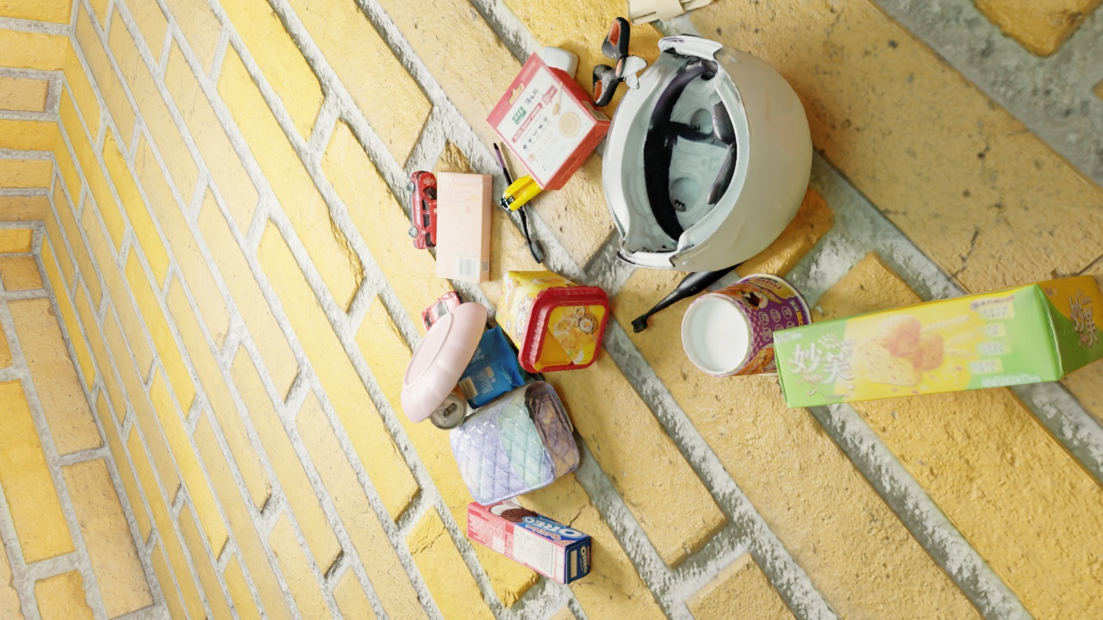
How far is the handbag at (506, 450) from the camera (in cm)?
110.7
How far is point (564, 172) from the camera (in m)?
1.02
